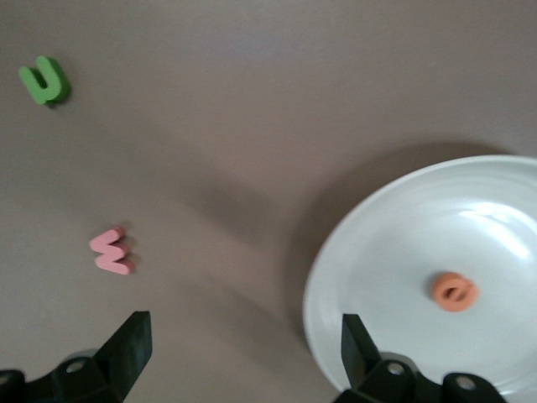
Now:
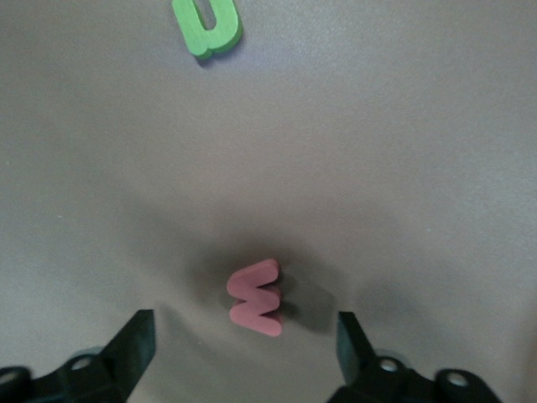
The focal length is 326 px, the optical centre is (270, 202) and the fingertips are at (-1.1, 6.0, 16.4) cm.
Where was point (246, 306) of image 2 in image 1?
[104, 257]
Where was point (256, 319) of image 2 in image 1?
[111, 264]
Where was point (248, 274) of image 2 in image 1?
[102, 237]
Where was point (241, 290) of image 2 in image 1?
[99, 247]
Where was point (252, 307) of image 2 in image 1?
[107, 257]
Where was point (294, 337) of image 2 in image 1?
[141, 275]
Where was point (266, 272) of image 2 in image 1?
[111, 235]
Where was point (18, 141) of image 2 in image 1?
out of view
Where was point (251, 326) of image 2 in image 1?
[109, 268]
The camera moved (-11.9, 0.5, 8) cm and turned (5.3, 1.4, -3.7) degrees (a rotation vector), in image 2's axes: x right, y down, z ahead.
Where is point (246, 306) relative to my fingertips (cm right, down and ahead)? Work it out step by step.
Match in image 1: (104, 257)
Lens distortion: small
Corrected for the turn = (104, 257) rotated by (-5.3, -1.4, 3.7) degrees = (86, 278)
Parallax in x = 86 - 246 = -160 px
Pixels from centre = 86 - 270 = -184 px
Depth = (focal length · move right - pixels from centre · move ahead) / parallax = (326 · (-11.9) - (-184) · 8) / (-160) = (-3879.4 - (-1472)) / (-160) = -2407.4 / (-160) = 15.0 cm
Right of the camera = (x - centre x) · depth / focal length = (246 - 270) · 15.0 / 326 = -1.1 cm
Down from the camera = (y - centre y) · depth / focal length = (306 - 202) · 15.0 / 326 = 4.8 cm
Offset = (right, down, depth) - fingertips = (-1.1, 4.8, 15.0) - (-1.1, 6.0, 16.4) = (0.0, -1.2, -1.4) cm
Between the fingers? maybe
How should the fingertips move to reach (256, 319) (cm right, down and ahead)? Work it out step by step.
Match in image 1: (111, 264)
Lens distortion: small
Corrected for the turn = (111, 264) rotated by (-5.3, -1.4, 3.7) degrees = (93, 286)
Parallax in x = 93 - 256 = -163 px
Pixels from centre = 93 - 270 = -177 px
Depth = (focal length · move right - pixels from centre · move ahead) / parallax = (326 · (-11.9) - (-177) · 8) / (-163) = (-3879.4 - (-1416)) / (-163) = -2463.4 / (-163) = 15.1 cm
Right of the camera = (x - centre x) · depth / focal length = (256 - 270) · 15.1 / 326 = -0.6 cm
Down from the camera = (y - centre y) · depth / focal length = (319 - 202) · 15.1 / 326 = 5.4 cm
Offset = (right, down, depth) - fingertips = (-0.6, 5.4, 15.1) - (-1.1, 6.0, 16.4) = (0.5, -0.6, -1.3) cm
Between the fingers? yes
